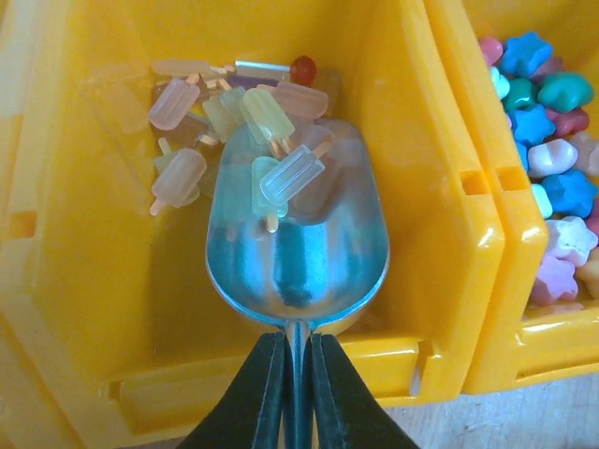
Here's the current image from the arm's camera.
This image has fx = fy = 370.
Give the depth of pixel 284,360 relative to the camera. 8.5 centimeters.
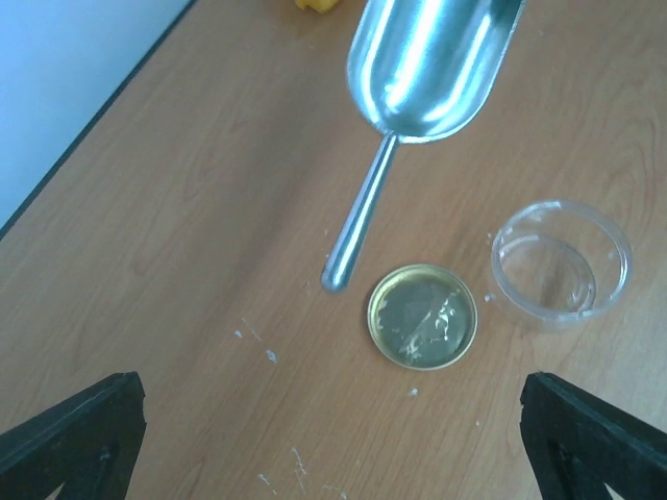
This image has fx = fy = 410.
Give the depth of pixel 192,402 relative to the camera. 35.1 centimeters.
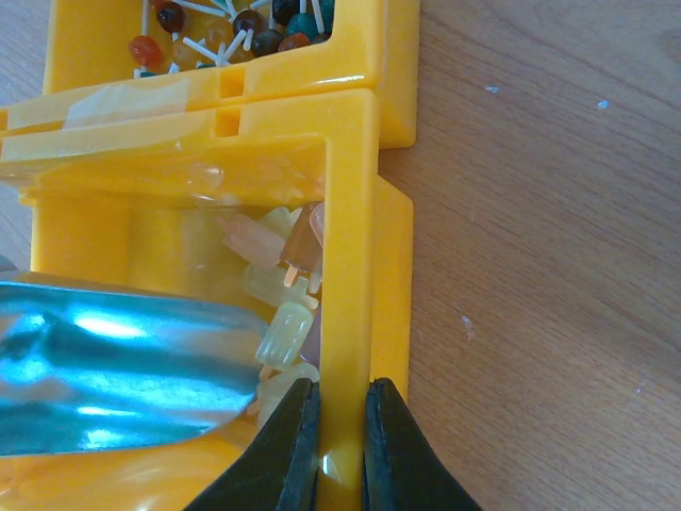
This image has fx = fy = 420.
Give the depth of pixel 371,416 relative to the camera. 7.5 centimeters.
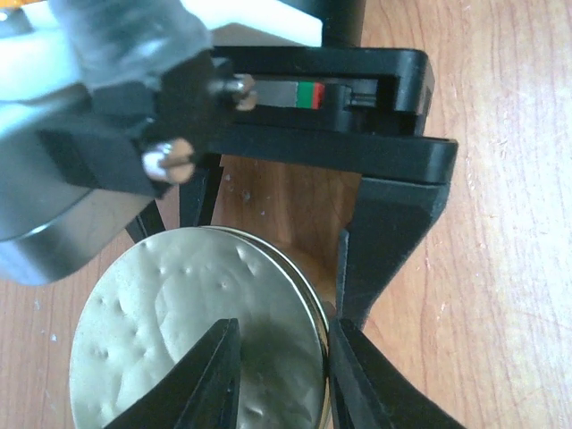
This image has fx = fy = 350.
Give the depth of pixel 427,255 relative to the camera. 14.7 centimeters.
